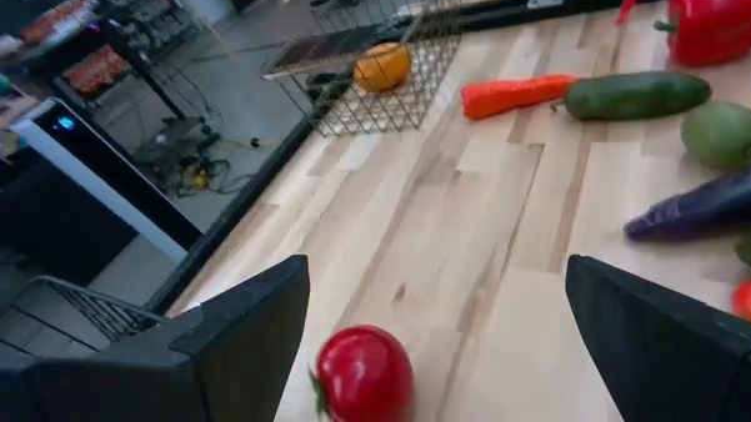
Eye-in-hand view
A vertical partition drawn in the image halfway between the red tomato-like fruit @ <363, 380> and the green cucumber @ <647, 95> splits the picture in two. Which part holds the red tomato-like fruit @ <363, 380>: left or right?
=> left
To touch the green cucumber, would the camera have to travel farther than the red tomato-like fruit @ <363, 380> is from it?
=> yes
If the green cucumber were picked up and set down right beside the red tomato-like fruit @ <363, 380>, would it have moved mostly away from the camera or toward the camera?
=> toward the camera
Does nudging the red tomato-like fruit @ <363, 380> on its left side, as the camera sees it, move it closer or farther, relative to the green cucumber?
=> closer
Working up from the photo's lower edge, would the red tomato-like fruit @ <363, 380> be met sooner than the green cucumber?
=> yes
